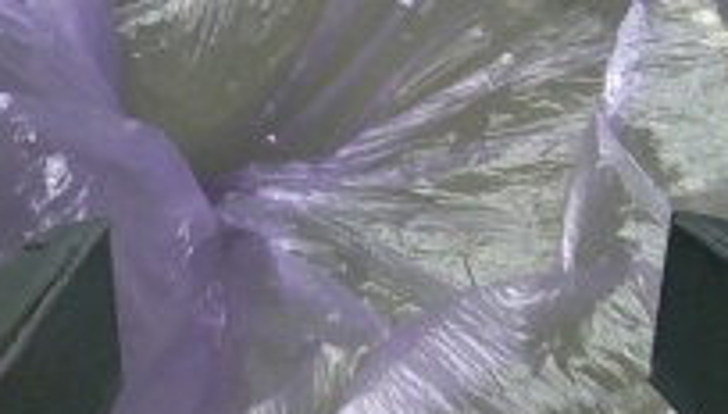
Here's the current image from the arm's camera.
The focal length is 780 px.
Could you estimate how far point x=601, y=340 is from the camera? Reply in plain English.
It's roughly 12.7 cm from the lens.
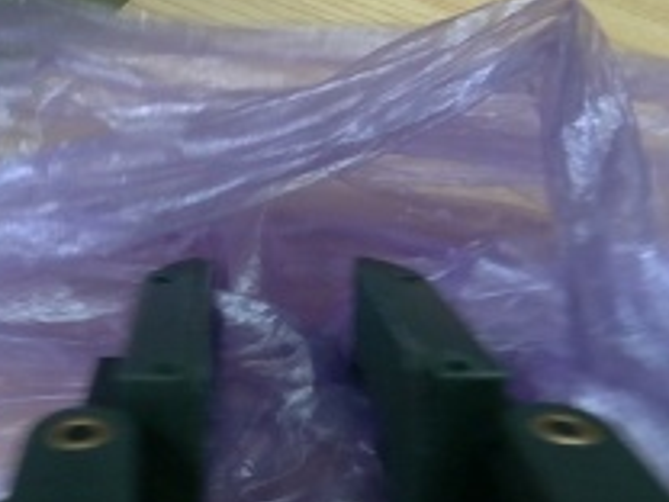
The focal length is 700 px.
Could you estimate how far point x=484, y=284 is from the camera? Reply in plain English.
It's roughly 10.7 cm from the lens.
